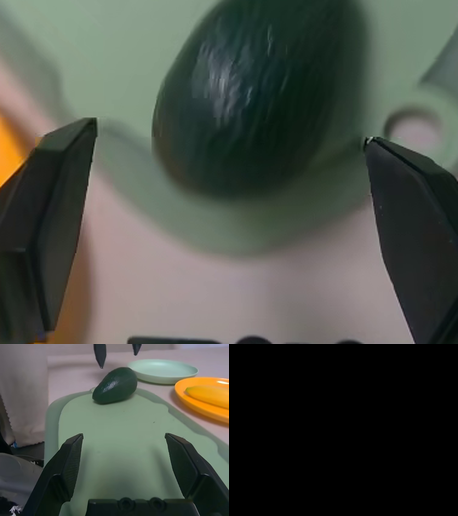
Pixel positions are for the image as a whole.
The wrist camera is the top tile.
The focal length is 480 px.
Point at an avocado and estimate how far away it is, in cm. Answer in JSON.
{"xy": [259, 75], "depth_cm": 14.7}
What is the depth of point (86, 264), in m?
0.244
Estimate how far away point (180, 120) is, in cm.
15.0
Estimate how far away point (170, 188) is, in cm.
22.0
